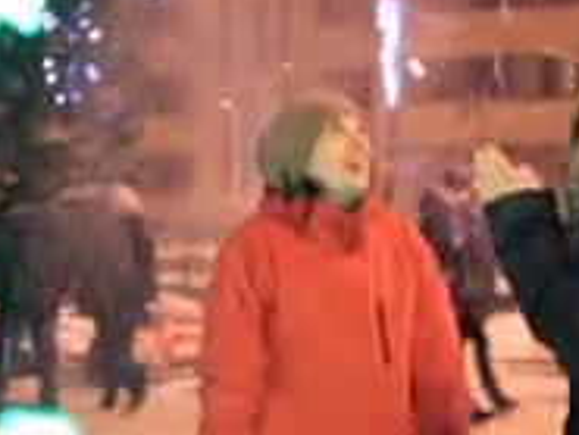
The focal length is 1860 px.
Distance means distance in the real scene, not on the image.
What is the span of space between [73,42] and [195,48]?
24.7m

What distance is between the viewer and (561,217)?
3.93 meters

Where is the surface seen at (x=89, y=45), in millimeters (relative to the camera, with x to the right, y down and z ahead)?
(-2046, -1761, 19199)

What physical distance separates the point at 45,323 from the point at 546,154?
44407 millimetres

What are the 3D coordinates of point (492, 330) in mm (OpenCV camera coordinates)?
(2459, 1361, 22396)

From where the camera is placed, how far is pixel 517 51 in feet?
198

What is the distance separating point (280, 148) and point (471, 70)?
187 feet

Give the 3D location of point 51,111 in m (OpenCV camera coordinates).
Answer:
(-2.42, -1.08, 19.14)

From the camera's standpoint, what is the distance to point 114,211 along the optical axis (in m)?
14.7

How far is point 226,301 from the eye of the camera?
4.36 metres

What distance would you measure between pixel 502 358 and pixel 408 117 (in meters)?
39.8

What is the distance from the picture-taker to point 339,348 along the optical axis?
4.38 meters

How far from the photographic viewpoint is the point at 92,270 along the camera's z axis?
14559 mm

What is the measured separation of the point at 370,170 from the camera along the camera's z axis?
4564mm

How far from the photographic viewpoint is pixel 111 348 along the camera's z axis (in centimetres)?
1526

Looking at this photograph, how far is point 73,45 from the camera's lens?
19.1m

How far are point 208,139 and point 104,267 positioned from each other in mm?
44175

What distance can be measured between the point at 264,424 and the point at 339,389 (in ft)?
0.64
